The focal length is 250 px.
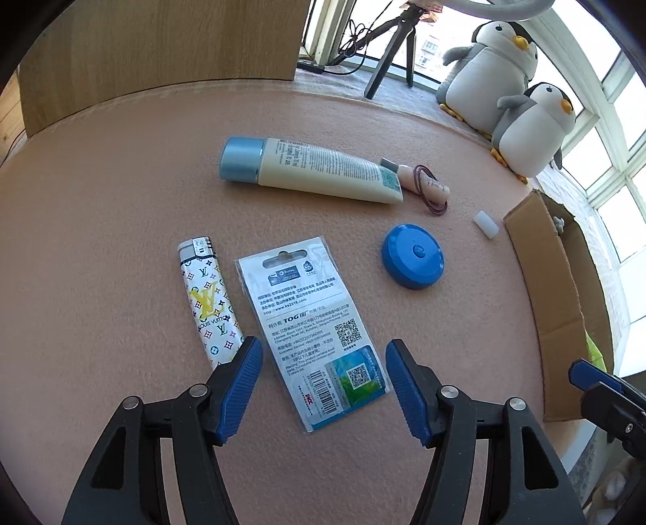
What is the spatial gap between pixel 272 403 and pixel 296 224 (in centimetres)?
11.8

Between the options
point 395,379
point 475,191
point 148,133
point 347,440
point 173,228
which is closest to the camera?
point 395,379

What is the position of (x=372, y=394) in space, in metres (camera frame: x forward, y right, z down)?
(0.133, 0.028, 0.070)

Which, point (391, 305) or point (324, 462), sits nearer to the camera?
point (324, 462)

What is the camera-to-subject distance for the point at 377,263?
0.573 ft

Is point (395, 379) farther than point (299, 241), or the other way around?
point (299, 241)

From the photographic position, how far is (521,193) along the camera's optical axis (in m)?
0.314

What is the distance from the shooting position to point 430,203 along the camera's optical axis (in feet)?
0.686

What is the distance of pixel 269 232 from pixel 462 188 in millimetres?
230

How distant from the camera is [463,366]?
157 mm

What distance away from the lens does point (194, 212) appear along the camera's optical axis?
6.19 inches

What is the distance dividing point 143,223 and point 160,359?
0.324ft

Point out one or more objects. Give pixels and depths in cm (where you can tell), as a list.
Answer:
- light blue cap (241, 160): 15.3 cm
- pink felt table (101, 226)
- round blue disc (414, 257): 16.8 cm
- printed card (313, 335): 13.7 cm
- white patterned lighter (210, 299): 12.5 cm
- small white cap (487, 224): 21.9 cm

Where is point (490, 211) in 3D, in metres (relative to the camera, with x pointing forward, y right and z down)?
(0.249, 0.203, -0.079)

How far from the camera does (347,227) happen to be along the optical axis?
181mm

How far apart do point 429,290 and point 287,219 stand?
0.117 m

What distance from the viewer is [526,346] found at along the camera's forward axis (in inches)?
7.13

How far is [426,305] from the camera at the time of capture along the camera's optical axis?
17.1 centimetres
